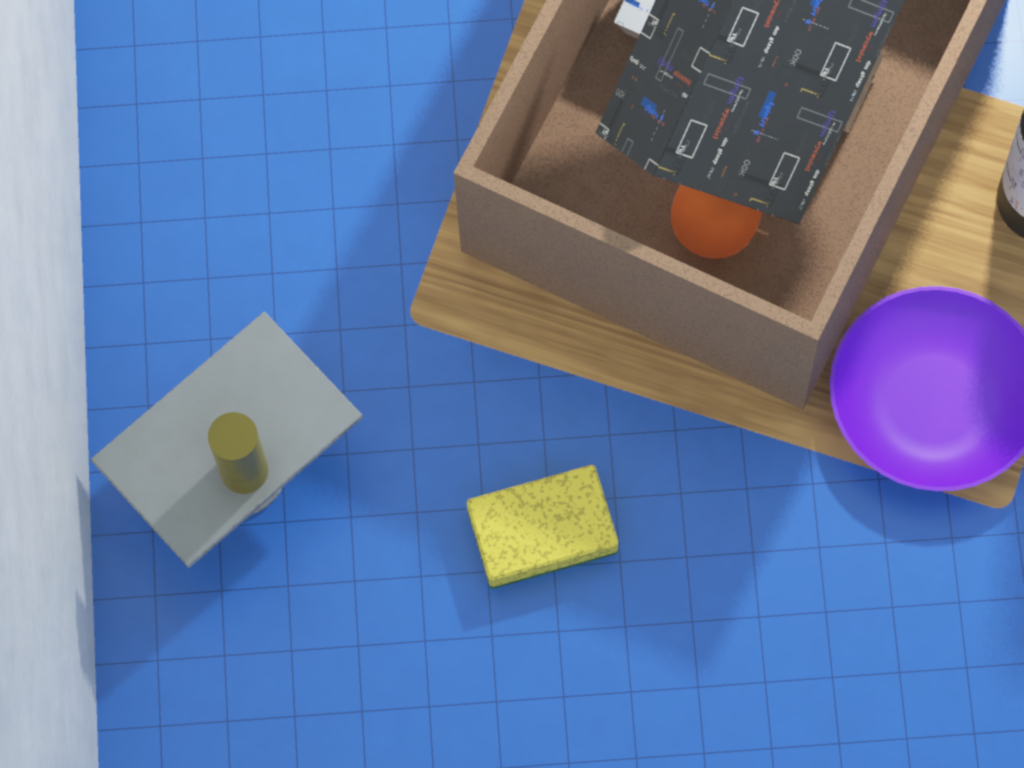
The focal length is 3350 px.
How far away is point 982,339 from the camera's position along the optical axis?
262.3cm

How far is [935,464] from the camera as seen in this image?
2596mm

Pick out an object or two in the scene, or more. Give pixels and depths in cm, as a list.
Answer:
- cylinder (238, 452): 243.6 cm

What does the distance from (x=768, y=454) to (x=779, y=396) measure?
0.047 meters

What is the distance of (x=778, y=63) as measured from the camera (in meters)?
2.461

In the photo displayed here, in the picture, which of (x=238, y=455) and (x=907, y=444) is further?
(x=907, y=444)

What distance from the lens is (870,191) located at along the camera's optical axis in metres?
2.672

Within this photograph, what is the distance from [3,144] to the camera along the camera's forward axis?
2.276 meters

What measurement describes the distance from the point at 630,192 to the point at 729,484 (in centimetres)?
25.3

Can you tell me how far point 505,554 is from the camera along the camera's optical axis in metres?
2.558

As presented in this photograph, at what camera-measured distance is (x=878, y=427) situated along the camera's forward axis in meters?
2.608

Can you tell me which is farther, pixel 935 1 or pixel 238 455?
pixel 935 1

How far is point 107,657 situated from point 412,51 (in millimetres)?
553

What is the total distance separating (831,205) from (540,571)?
1.253 ft

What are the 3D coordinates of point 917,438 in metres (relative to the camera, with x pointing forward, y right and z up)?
(2.607, 0.316, -0.042)

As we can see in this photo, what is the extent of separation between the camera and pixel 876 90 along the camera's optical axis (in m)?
2.699

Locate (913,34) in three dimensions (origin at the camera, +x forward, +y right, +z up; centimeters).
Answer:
(271.4, 32.5, 28.3)
